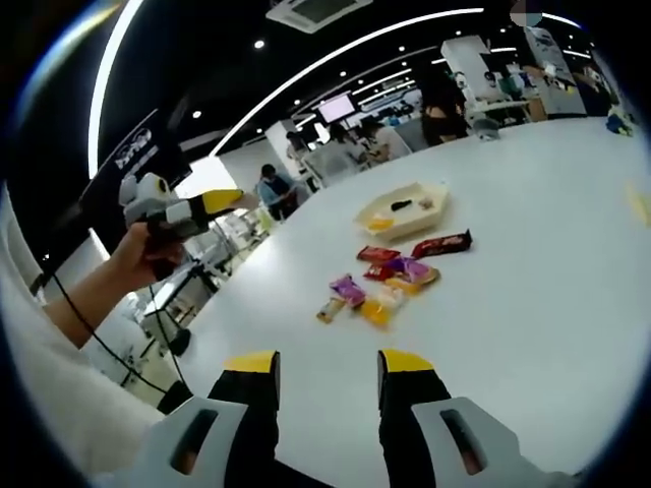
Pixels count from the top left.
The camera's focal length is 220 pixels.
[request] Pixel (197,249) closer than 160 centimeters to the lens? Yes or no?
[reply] No
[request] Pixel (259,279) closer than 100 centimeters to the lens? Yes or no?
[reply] Yes
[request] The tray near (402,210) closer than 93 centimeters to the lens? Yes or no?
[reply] Yes
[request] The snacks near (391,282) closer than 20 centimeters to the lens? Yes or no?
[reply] No
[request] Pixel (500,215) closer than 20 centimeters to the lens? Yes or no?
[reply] No
